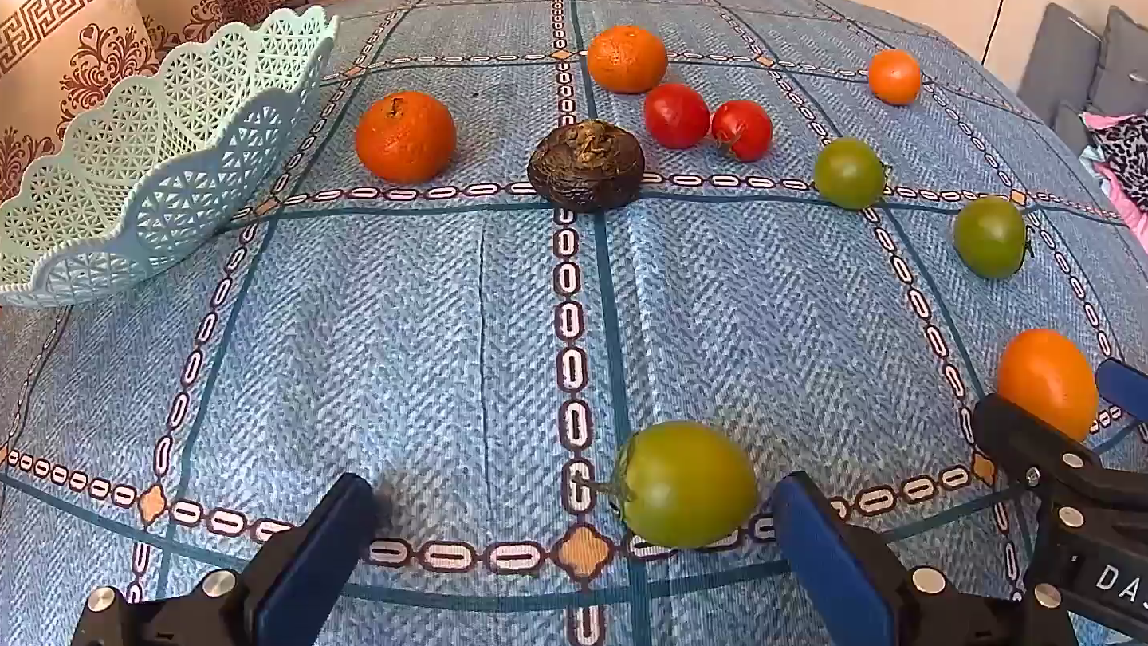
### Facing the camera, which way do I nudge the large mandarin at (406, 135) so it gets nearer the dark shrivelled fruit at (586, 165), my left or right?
Left

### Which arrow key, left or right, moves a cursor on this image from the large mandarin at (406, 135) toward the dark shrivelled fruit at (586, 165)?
Right

